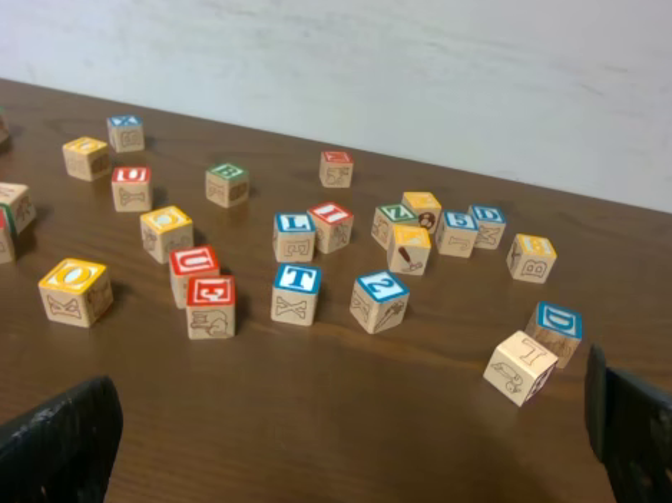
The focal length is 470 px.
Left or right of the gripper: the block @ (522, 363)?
right
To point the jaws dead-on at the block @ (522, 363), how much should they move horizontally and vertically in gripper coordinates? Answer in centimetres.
right 10.6 centimetres and down 11.3 centimetres
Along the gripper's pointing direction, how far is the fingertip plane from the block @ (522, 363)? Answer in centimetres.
16.0 centimetres
